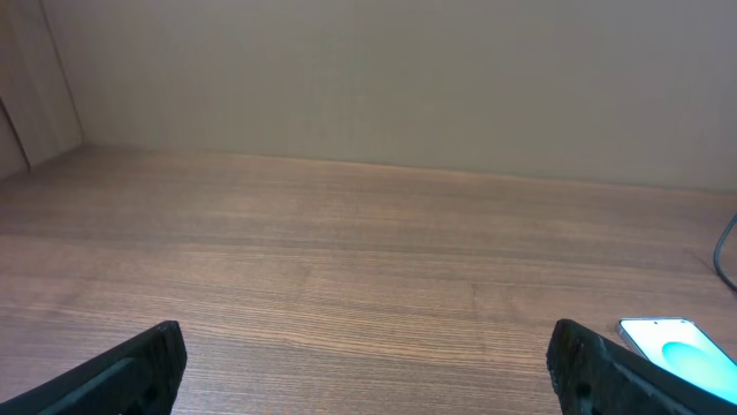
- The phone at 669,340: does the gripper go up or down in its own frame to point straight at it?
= down
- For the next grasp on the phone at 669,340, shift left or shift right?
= right
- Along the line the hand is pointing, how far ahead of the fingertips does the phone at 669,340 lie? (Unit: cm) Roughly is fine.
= 16
